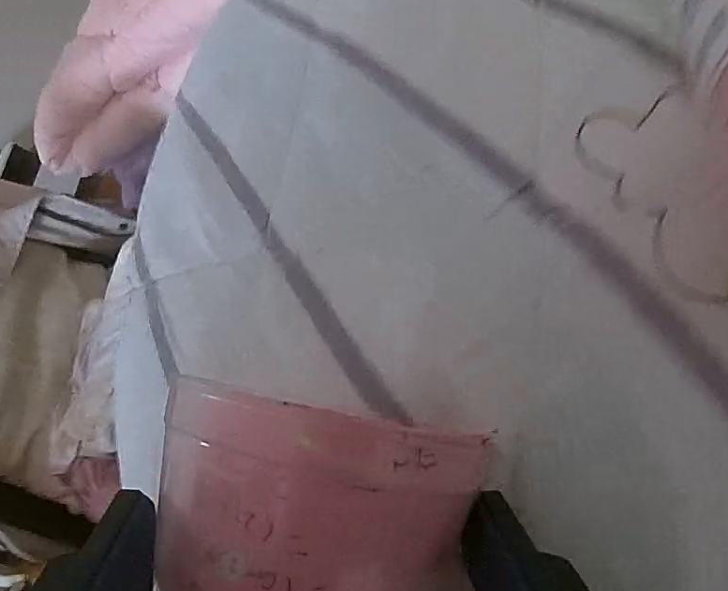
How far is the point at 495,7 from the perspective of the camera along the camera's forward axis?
0.176 meters

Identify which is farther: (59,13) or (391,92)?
(59,13)

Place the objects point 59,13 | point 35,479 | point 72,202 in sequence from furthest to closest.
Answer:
1. point 59,13
2. point 72,202
3. point 35,479

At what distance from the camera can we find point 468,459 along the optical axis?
97 mm

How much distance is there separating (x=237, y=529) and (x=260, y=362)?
9.3cm

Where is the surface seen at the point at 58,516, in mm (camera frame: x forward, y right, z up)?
(729, -452, -324)

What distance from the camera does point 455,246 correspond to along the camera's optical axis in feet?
0.500

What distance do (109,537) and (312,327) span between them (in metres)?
0.094

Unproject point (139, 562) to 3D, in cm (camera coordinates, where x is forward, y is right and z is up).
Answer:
(9.0, -4.0, -4.8)

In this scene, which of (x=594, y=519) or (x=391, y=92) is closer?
(x=594, y=519)

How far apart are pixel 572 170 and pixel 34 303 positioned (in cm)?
79.5

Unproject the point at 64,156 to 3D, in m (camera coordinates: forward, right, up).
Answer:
(1.098, -0.630, 0.312)

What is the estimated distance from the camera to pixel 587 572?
0.338 feet

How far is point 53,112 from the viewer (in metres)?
0.995

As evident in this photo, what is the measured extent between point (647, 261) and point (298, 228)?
11.1 cm

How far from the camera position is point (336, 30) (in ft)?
0.724

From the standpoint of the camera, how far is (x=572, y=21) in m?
0.156

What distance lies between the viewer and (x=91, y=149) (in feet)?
3.513

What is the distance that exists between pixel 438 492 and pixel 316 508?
0.021 meters

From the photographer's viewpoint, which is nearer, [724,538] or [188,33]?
[724,538]

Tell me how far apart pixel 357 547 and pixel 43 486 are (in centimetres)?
80.0

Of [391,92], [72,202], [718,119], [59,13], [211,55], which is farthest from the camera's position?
[59,13]

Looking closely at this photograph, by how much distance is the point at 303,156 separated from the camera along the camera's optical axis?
0.663 ft
